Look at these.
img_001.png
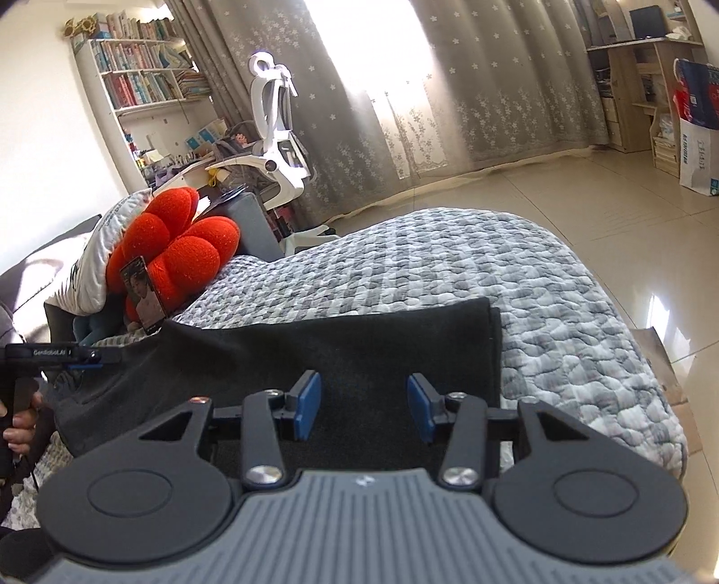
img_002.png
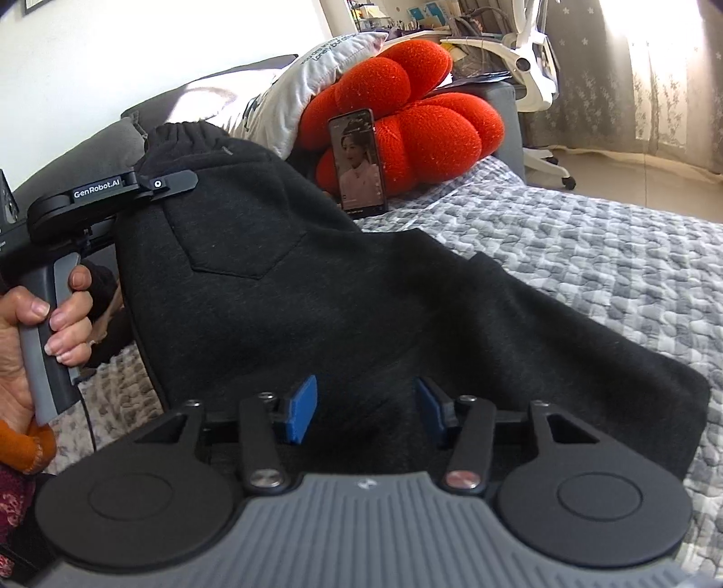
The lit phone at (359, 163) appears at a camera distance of 18.8 inches.
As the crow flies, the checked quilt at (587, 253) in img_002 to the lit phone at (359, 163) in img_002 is 13.5 inches.
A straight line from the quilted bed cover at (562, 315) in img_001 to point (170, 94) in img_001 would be 92.1 inches long.
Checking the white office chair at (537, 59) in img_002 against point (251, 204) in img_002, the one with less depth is point (251, 204) in img_002.
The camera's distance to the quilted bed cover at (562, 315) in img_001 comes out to 9.8 inches.
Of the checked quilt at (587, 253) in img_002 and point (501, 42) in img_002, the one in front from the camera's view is the checked quilt at (587, 253) in img_002.
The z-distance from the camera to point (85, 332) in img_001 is 28.9 inches.
